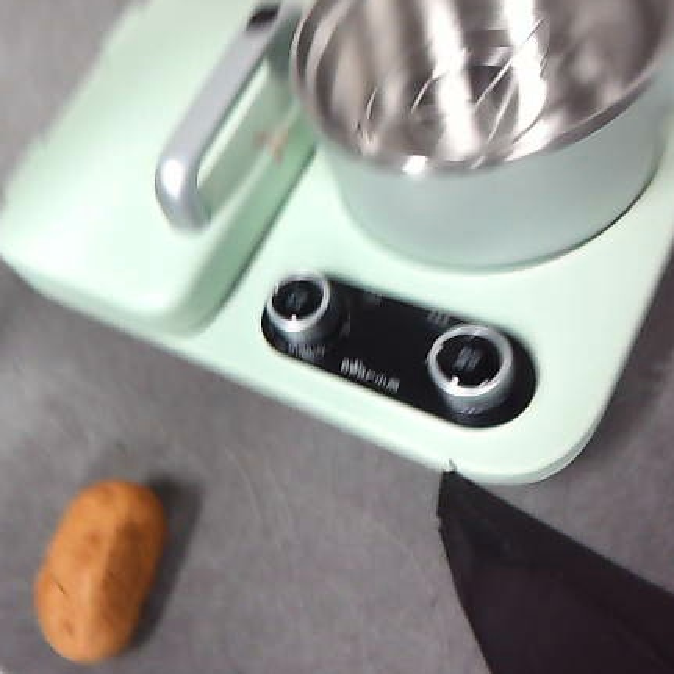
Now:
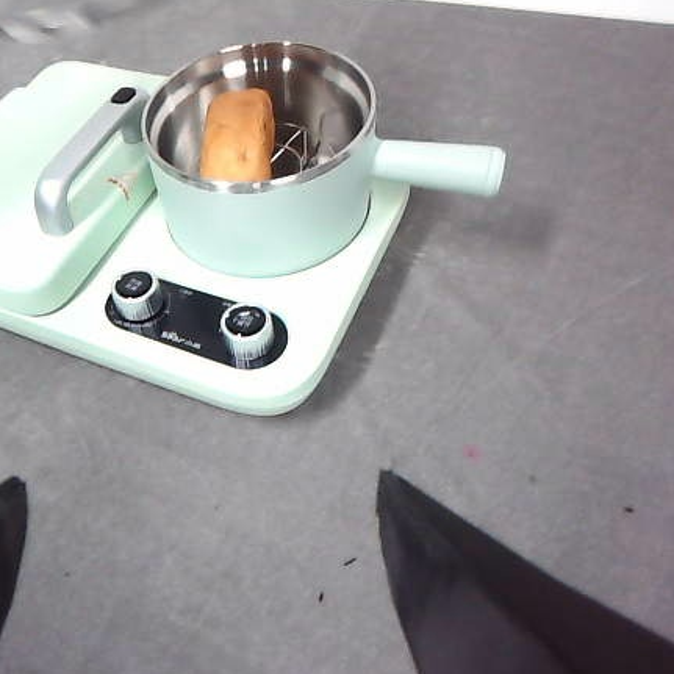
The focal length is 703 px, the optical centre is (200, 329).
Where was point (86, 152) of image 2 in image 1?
[221, 109]
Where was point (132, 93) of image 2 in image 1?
[276, 5]
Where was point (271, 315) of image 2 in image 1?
[509, 344]
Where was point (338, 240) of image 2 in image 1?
[614, 208]
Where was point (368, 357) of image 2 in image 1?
[661, 371]
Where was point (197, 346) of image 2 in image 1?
[395, 385]
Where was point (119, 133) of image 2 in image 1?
[263, 68]
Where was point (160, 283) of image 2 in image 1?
[334, 290]
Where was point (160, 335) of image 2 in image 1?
[339, 366]
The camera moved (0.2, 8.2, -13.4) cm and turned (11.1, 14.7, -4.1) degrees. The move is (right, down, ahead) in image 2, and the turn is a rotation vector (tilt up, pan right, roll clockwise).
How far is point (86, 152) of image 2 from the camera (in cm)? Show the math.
In image 1: (221, 109)
Lens distortion: small
Without the rotation = (221, 109) rotated by (-11.1, -14.7, 4.1) degrees = (51, 245)
Parallax in y = 245 − 152 = 93 px
Pixels from centre = 245 − 329 = -84 px
Depth = (focal length × move down − pixels from centre × move ahead) ÷ parallax = (703 × 8.2 − (-84) × (-13.4)) ÷ 93 = (5764.6 − 1125.6) ÷ 93 = 4639 ÷ 93 = 49.9 cm
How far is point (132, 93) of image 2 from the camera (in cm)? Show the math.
In image 1: (276, 5)
Lens distortion: small
Without the rotation = (276, 5) rotated by (-11.1, -14.7, 4.1) degrees = (112, 158)
Parallax in y = 158 − 93 = 65 px
Pixels from centre = 158 − 329 = -171 px
Depth = (focal length × move down − pixels from centre × move ahead) ÷ parallax = (703 × 8.2 − (-171) × (-13.4)) ÷ 65 = (5764.6 − 2291.4) ÷ 65 = 3473.2 ÷ 65 = 53.4 cm
